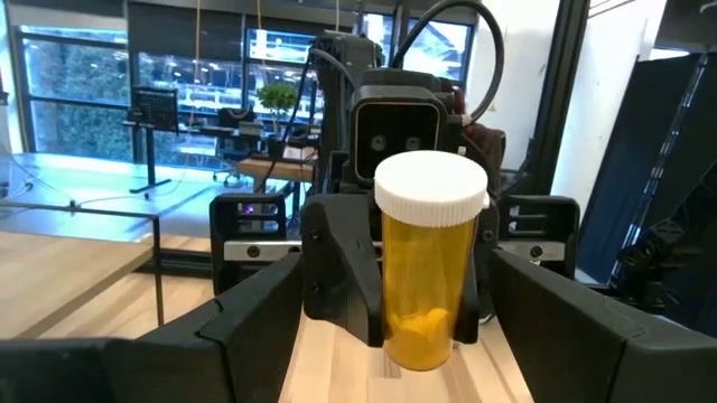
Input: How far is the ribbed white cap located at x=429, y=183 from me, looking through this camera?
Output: 8.5 cm
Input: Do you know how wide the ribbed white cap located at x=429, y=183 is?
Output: 2.5 cm
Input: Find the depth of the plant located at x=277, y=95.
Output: 224.6 cm
